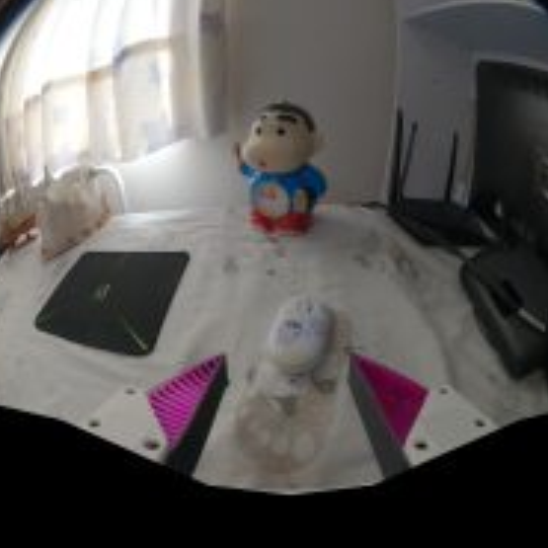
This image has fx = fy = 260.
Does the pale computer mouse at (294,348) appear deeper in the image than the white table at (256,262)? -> no
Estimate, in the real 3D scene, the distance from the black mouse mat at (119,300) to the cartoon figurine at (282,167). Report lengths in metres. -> Around 0.309 m, point to point.
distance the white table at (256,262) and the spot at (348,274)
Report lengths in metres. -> It's about 0.137 m.
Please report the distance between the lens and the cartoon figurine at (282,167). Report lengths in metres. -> That's 0.361 m.
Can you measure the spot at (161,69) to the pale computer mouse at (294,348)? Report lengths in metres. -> I get 0.721 m.
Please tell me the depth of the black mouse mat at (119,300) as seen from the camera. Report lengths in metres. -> Maybe 0.325 m.
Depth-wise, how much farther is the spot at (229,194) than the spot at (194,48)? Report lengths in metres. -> The spot at (229,194) is 0.349 m farther back.
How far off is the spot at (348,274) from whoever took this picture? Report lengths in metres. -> I'd estimate 0.367 m.
